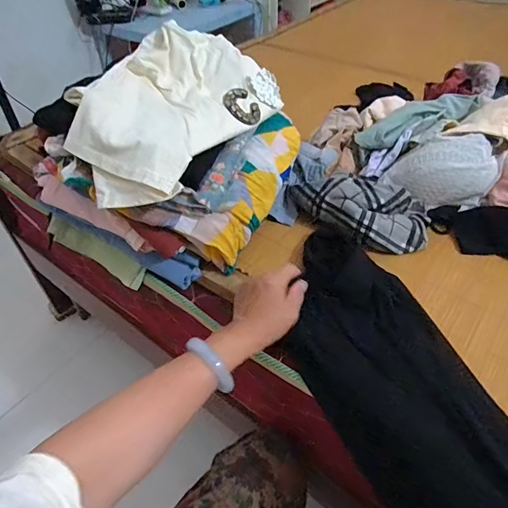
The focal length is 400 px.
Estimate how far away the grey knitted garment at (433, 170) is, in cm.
63.8
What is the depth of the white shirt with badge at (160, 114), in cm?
54.6
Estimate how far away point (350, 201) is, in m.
0.607
